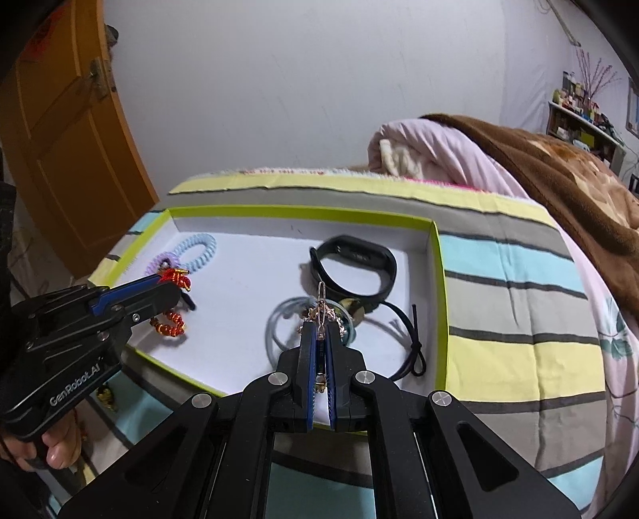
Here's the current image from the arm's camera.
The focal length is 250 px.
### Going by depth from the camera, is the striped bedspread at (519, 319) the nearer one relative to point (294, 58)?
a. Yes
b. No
a

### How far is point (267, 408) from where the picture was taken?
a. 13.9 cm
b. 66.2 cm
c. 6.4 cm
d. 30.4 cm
c

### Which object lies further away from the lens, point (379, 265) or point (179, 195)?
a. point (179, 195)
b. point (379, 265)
a

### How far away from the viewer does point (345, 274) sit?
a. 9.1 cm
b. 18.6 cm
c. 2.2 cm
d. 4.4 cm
b

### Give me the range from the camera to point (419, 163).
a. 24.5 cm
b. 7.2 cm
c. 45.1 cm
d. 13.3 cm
c

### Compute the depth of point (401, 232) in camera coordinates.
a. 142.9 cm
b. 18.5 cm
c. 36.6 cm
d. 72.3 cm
b

